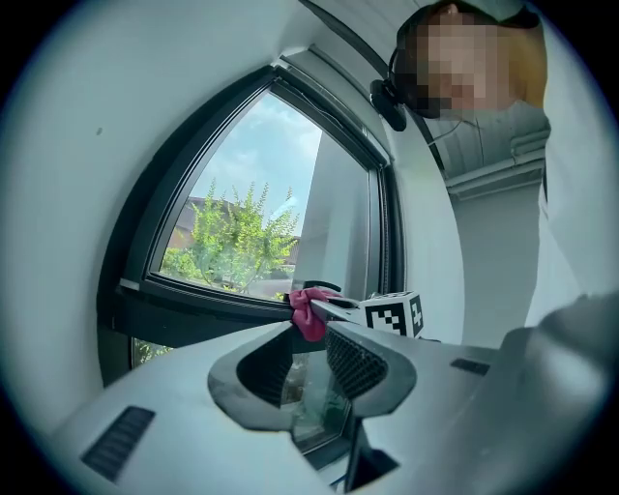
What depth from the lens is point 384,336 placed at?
0.068m

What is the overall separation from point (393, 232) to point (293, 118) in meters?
0.635

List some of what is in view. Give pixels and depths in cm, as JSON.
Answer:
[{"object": "cloth", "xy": [309, 326], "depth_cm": 26.3}]

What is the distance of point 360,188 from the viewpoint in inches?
27.45

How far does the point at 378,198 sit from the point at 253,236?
59.7 cm

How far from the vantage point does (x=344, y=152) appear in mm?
645

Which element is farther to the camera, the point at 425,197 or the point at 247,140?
the point at 425,197

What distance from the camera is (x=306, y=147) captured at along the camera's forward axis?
1.611 ft

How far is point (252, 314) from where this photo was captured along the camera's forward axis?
0.725ft

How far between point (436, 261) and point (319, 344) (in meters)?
0.501

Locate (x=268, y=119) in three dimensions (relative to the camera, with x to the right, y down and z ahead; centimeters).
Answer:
(-13.7, -45.3, 39.8)

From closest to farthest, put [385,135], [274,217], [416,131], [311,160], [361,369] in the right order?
[361,369], [274,217], [311,160], [416,131], [385,135]

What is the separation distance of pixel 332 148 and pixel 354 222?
0.360 m

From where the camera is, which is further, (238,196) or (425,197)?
(425,197)

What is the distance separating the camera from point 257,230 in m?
0.356

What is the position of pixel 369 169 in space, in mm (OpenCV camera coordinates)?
(349, -454, 728)

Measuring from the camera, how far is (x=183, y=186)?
0.199 metres

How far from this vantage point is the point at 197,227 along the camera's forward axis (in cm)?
26.4
